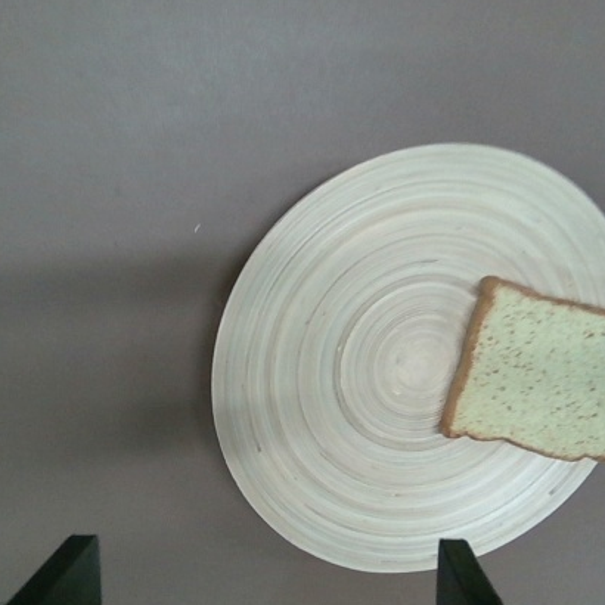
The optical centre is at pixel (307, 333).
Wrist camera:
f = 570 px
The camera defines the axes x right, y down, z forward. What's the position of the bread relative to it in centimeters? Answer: (17.4, 3.1, 38.8)
